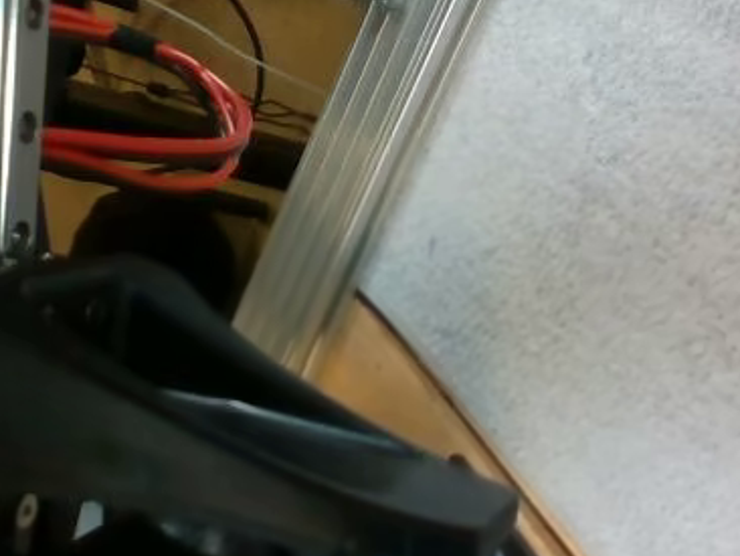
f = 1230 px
Give the depth of pixel (233, 478) relative to the camera.
=> approx. 5.9 inches
What distance is there between pixel (233, 478) and pixel (49, 336)?
=> approx. 1.2 inches
Tell me whether pixel (308, 27) is closer to the camera than pixel (395, 47).
=> no
What's the distance to pixel (49, 336) from the camera position?
=> approx. 6.1 inches
the depth at pixel (243, 5)?
=> approx. 97.6 inches
For this image, determine the depth of pixel (724, 344).
=> approx. 17.0 inches
